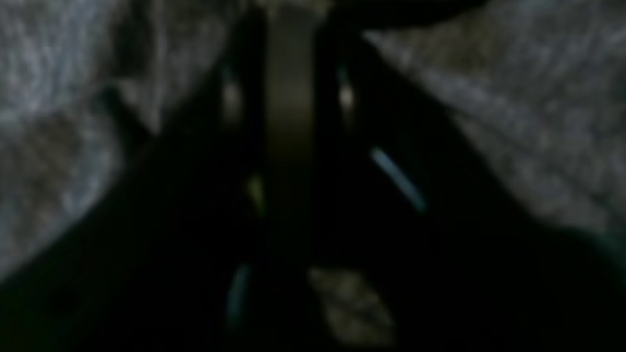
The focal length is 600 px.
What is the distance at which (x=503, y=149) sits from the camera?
0.118 m

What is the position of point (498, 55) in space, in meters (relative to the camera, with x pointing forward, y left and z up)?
(0.117, -0.037, 0.024)

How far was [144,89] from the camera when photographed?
0.125m

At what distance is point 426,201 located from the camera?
0.071 m

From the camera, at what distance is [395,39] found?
11.5 centimetres

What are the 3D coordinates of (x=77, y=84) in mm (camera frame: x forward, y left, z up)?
(125, 50, 20)

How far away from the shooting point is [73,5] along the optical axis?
128 mm

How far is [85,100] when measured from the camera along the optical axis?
0.124 metres

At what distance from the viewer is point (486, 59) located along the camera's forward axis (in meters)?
0.116

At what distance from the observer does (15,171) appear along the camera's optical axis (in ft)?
0.416

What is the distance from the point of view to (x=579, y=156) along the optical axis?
0.395ft
